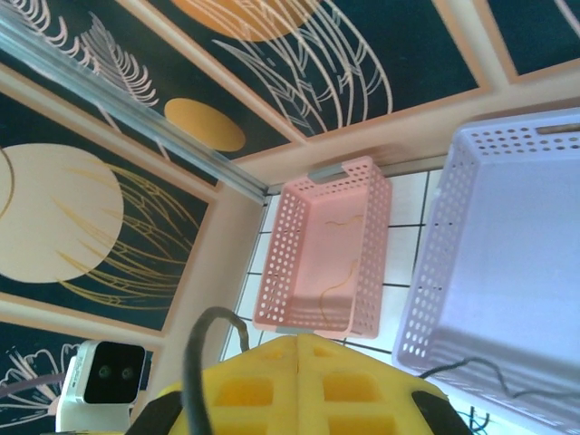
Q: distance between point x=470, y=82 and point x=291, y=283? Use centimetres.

44.3

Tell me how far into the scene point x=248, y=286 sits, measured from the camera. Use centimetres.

80.2

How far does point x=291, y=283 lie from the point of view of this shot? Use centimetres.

69.2

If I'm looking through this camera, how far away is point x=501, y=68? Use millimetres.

425

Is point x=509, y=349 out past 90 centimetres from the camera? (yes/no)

no

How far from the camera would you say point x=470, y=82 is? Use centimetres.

45.6

